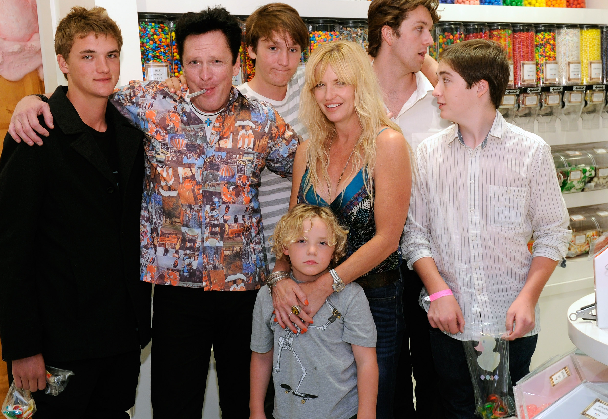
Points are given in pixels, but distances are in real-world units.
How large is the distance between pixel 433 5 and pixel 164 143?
1274mm

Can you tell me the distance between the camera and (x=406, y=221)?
198 cm

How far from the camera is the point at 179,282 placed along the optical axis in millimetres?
1869

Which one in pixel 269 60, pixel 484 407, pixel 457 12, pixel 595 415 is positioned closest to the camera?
pixel 595 415

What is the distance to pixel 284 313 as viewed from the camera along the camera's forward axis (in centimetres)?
175

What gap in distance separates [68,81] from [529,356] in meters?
1.65

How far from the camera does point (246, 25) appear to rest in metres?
2.37

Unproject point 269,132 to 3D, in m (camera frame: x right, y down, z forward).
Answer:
(-0.11, -0.25, 1.98)

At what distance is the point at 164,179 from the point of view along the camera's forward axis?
188cm

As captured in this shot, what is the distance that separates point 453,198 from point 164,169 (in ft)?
2.96

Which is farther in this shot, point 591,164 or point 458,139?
point 591,164

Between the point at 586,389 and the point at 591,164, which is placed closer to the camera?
the point at 586,389

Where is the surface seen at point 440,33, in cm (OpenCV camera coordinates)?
(70, -91, 311)

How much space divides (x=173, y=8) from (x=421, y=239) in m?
1.38

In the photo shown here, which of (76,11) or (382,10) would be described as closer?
(76,11)

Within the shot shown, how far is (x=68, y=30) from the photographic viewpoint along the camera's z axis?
176cm

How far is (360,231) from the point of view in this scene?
1859 mm

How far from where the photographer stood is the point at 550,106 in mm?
3405

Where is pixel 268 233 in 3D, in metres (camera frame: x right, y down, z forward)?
(-0.14, 0.09, 2.29)

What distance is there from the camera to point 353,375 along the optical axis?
70.5 inches

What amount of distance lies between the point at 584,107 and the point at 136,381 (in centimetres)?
295

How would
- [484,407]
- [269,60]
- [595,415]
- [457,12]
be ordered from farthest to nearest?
[457,12] → [269,60] → [484,407] → [595,415]

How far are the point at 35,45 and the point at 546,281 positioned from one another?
94.3 inches
